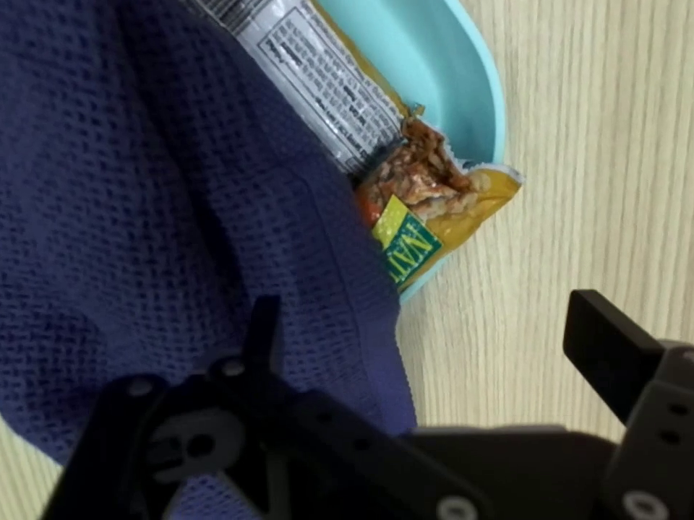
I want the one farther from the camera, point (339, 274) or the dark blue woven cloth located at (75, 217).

point (339, 274)

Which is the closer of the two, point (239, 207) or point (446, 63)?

point (239, 207)

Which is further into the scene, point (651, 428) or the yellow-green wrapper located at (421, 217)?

yellow-green wrapper located at (421, 217)

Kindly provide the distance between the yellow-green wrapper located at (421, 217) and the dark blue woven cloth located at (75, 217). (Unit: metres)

0.108

